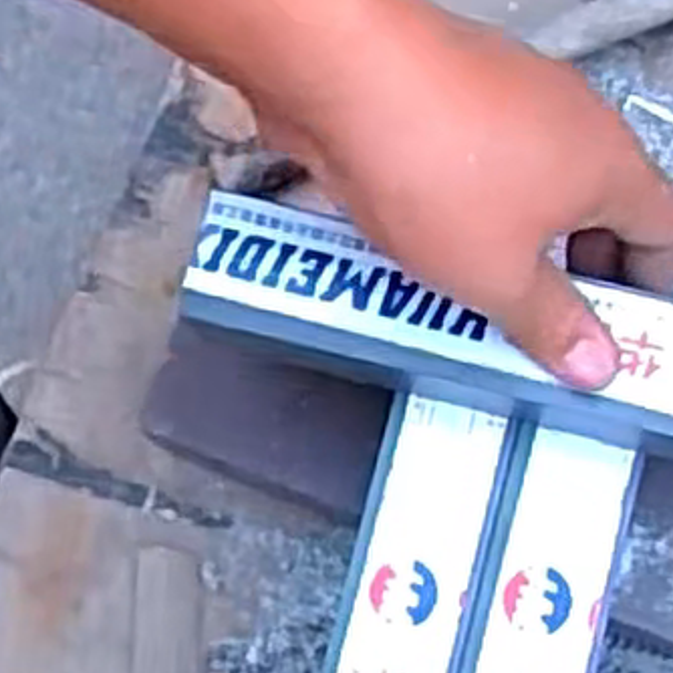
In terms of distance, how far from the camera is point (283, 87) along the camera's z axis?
14.23 inches

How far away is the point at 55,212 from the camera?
4.709 feet

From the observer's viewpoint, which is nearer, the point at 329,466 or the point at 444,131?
the point at 444,131

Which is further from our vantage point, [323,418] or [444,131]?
[323,418]

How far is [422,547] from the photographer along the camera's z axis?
18.64 inches

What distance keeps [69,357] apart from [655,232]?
0.314 metres

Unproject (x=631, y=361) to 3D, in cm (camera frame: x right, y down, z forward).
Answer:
(9.4, 0.8, 43.8)

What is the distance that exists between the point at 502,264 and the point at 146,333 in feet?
0.997

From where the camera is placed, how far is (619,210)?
42.4 cm

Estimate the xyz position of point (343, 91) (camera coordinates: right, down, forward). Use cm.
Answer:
(0.2, -6.2, 35.6)

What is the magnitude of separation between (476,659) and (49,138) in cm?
108.6

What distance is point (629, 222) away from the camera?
0.428m

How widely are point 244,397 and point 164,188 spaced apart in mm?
144

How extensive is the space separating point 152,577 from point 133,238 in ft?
0.514

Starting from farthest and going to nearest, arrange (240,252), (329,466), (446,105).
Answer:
(329,466)
(240,252)
(446,105)

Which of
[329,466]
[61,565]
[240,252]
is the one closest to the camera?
[240,252]

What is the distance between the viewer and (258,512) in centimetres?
64.0

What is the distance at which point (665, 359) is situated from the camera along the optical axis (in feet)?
1.438

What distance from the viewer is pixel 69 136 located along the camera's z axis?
1.444 metres

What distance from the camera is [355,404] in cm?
56.0

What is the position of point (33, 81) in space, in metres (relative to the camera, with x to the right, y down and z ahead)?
(-0.305, -0.258, 1.460)

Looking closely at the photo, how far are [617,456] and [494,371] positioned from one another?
6.3cm

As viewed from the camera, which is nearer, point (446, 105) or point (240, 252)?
point (446, 105)
